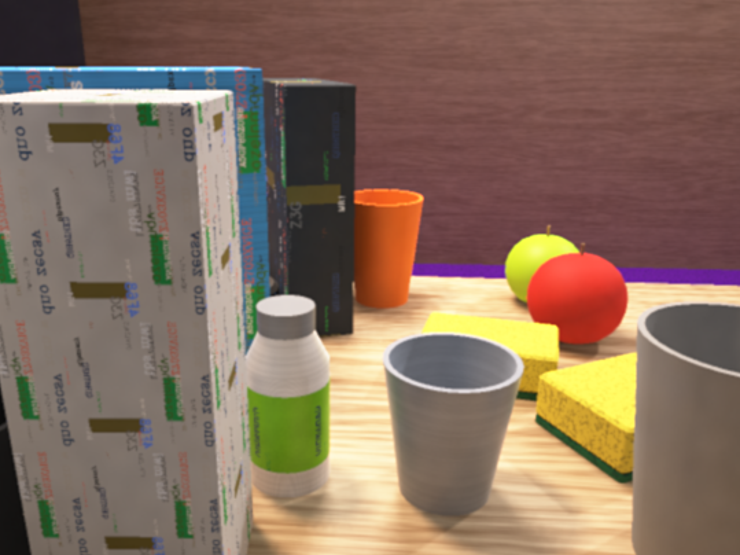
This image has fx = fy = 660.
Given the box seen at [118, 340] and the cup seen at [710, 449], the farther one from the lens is the cup.
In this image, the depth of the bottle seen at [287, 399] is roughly 33cm.
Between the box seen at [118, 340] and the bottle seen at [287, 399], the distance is 13cm.
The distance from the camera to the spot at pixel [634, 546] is 32cm.
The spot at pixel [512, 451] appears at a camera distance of 40cm.
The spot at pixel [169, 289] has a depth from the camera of 21cm.
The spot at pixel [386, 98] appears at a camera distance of 287cm.
